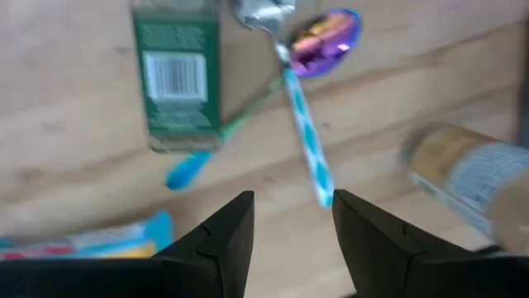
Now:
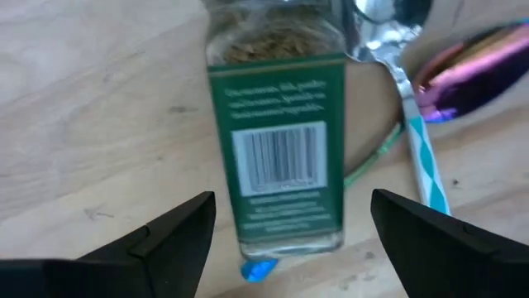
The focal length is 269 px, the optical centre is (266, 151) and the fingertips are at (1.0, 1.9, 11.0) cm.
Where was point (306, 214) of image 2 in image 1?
[194, 119]
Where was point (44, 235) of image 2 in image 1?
out of view
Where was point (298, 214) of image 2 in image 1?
[188, 119]
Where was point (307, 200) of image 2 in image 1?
[194, 109]
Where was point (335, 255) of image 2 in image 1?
[241, 178]
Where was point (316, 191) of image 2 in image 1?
[200, 104]
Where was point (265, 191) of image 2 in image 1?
[166, 98]
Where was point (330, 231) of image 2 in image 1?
[212, 134]
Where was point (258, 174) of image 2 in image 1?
[162, 85]
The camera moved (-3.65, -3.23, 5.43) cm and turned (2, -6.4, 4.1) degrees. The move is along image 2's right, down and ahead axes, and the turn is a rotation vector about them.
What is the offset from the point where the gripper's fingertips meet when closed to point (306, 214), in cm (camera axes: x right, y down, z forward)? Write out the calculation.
Same point in image 1: (194, 119)
Lens distortion: small
With the camera's turn undone = (194, 119) rotated by (-2, 6.4, -4.1) degrees = (224, 133)
Parallax in x = 224 - 306 = -82 px
Pixels from centre = 224 - 266 = -42 px
Depth = (focal length * move right - pixels from centre * move ahead) / parallax = (269 * (-3.65) - (-42) * 5.43) / (-82) = (-981.85 - (-228.06)) / (-82) = -753.79 / (-82) = 9.2 cm
Right of the camera = (x - centre x) * depth / focal length = (306 - 266) * 9.2 / 269 = 1.4 cm
Down from the camera = (y - centre y) * depth / focal length = (214 - 151) * 9.2 / 269 = 2.2 cm
Offset = (right, down, depth) - fingertips = (1.4, 2.2, 9.2) - (1.0, 1.9, 11.0) = (0.4, 0.3, -1.8) cm
Between the fingers? yes
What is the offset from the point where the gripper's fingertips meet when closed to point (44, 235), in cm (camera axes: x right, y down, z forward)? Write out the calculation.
Same point in image 1: out of view, so can't triangulate
Estimated depth ~ 14.3 cm
Right of the camera ~ -12.0 cm
Down from the camera ~ 4.5 cm
Offset = (right, down, depth) - fingertips = (-12.0, 4.5, 14.3) - (1.0, 1.9, 11.0) = (-13.0, 2.6, 3.3) cm
Between the fingers? no
